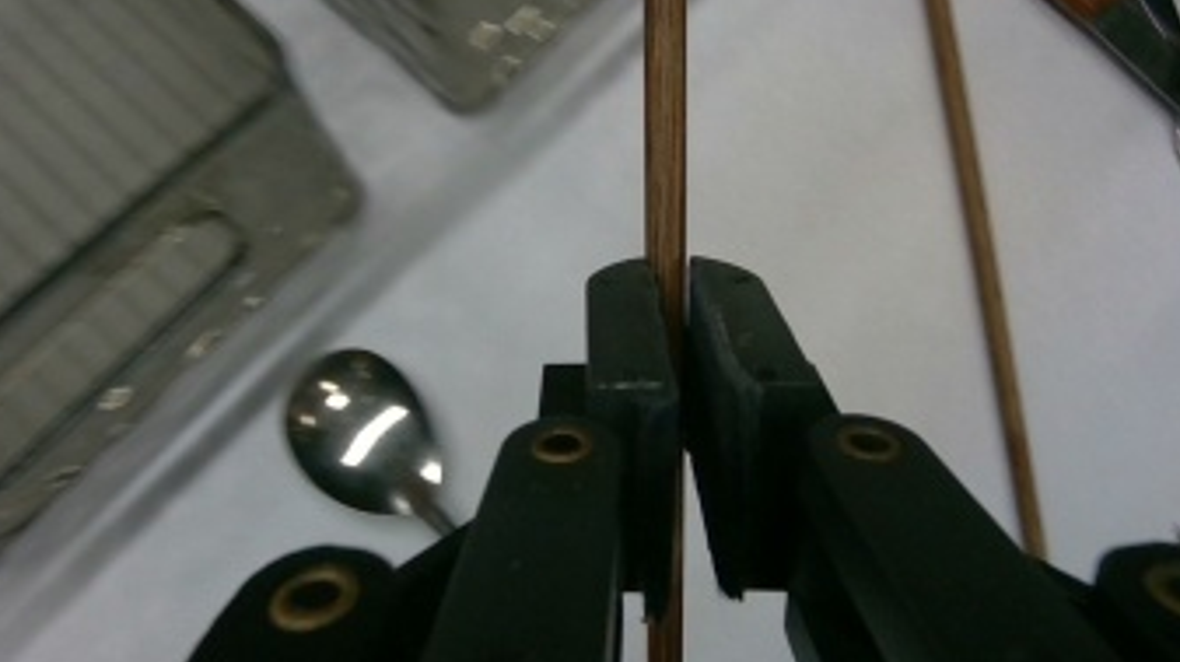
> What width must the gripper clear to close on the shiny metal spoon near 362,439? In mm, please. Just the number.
35
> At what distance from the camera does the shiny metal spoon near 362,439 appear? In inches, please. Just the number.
8.3
